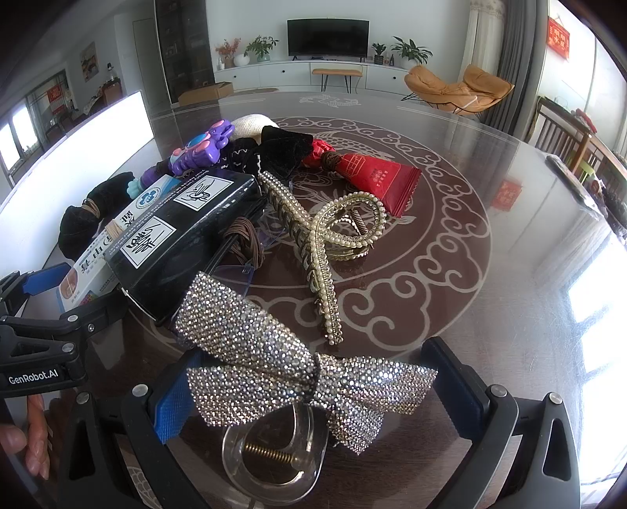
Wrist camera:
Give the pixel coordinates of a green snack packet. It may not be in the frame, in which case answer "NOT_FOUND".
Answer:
NOT_FOUND
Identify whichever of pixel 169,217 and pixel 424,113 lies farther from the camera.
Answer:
Pixel 424,113 is the farther one.
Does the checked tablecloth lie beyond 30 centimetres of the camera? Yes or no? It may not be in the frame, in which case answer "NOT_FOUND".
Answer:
NOT_FOUND
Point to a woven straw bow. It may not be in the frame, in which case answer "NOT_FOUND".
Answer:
NOT_FOUND
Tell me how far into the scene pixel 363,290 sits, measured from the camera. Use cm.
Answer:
Depth: 13.3 centimetres.
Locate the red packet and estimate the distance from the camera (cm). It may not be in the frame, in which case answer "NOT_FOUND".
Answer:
372,175, 16.2 centimetres
